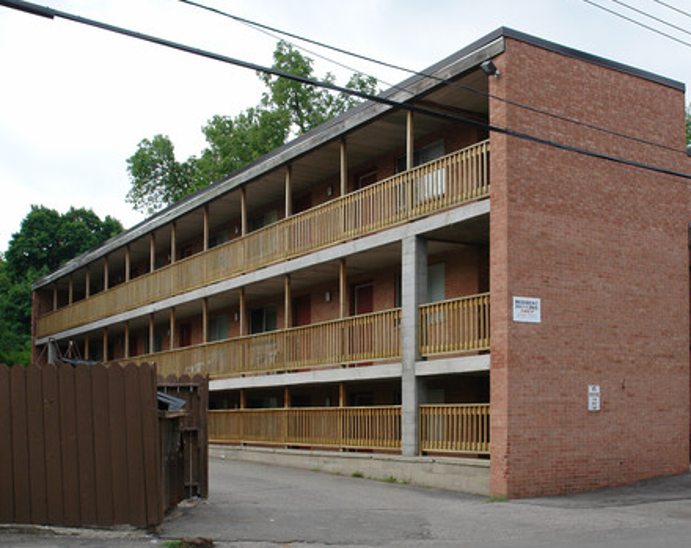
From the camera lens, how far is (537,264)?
1721cm

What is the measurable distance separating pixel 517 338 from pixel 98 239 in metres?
51.4

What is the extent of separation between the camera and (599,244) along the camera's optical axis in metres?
18.3

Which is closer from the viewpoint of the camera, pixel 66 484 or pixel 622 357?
pixel 66 484

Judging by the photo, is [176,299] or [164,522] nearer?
[164,522]

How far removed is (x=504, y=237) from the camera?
16.7m

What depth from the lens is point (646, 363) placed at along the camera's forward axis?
18688mm

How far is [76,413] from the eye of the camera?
11195 millimetres

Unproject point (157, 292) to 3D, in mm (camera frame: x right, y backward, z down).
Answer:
(-6431, -32573, 647)

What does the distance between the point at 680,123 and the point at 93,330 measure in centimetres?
2667

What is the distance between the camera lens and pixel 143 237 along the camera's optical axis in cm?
3534

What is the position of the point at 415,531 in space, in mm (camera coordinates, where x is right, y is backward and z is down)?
(922, -12376, 3393)

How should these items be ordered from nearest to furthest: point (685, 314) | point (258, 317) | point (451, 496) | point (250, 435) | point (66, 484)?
point (66, 484), point (451, 496), point (685, 314), point (250, 435), point (258, 317)

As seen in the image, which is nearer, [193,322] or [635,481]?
[635,481]

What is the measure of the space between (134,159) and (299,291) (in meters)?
31.8

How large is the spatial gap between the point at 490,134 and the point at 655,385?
605 cm

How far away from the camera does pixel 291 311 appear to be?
26825 millimetres

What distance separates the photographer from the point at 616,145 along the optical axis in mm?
18737

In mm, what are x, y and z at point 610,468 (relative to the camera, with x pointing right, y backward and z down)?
(5034, -17755, 3705)

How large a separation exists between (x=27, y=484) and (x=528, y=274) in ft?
31.2

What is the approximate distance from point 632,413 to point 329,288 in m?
10.4

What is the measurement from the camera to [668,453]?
743 inches

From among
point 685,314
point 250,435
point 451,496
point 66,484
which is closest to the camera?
point 66,484
